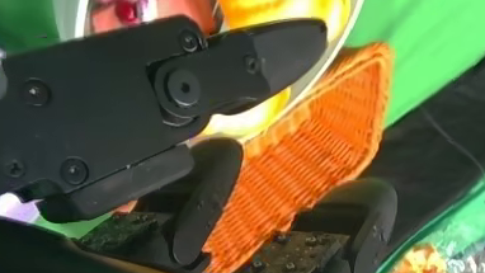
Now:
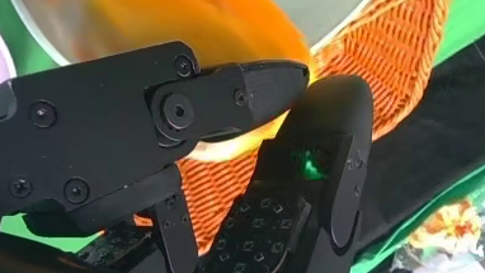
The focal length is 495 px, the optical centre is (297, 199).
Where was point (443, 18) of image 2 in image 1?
[388, 85]
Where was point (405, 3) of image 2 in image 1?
[357, 75]
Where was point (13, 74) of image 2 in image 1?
hidden
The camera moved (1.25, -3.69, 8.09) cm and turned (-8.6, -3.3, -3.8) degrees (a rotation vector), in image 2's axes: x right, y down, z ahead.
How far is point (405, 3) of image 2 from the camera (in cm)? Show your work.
In image 1: (357, 75)
Lens distortion: small
Corrected for the turn = (357, 75) rotated by (8.6, 3.3, 3.8) degrees = (401, -4)
Disparity in y = -4 - 3 = -7 px, too small to triangulate
Depth by eye ≈ 37.4 cm
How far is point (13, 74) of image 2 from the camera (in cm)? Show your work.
In image 1: hidden, so can't triangulate
Depth by eye ≈ 25.8 cm
